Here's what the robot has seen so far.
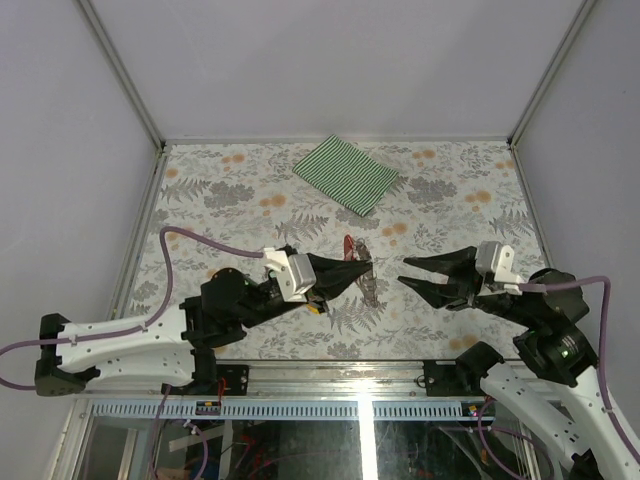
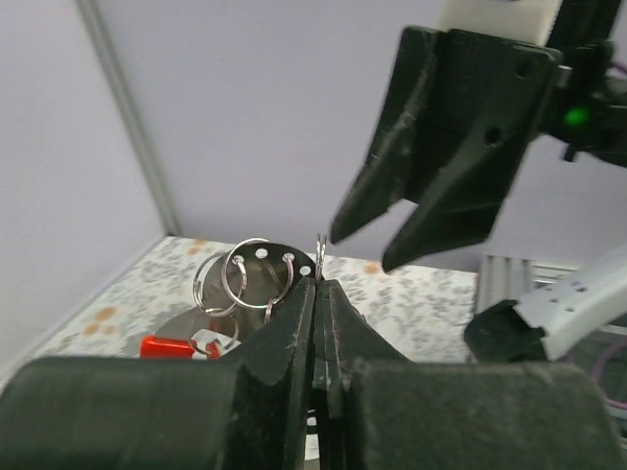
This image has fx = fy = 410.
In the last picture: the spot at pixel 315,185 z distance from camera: 32 inches
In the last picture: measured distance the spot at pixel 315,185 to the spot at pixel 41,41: 21 inches
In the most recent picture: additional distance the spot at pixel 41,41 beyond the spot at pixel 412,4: 5 inches
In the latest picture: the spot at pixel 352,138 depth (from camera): 29 inches
